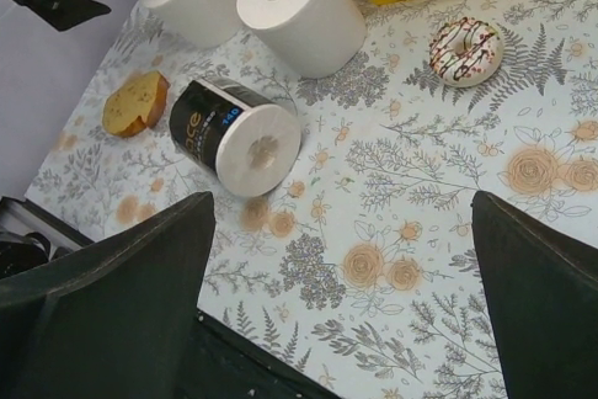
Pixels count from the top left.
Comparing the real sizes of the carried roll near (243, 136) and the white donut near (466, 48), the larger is the carried roll.
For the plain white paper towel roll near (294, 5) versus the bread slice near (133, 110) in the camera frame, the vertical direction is up.
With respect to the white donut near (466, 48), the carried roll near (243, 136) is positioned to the left in the frame.
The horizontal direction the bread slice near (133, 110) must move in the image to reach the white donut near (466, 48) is right.
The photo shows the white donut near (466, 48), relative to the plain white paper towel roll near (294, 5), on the right.
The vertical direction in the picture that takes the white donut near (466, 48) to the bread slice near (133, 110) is down.
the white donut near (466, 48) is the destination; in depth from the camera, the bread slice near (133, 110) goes closer
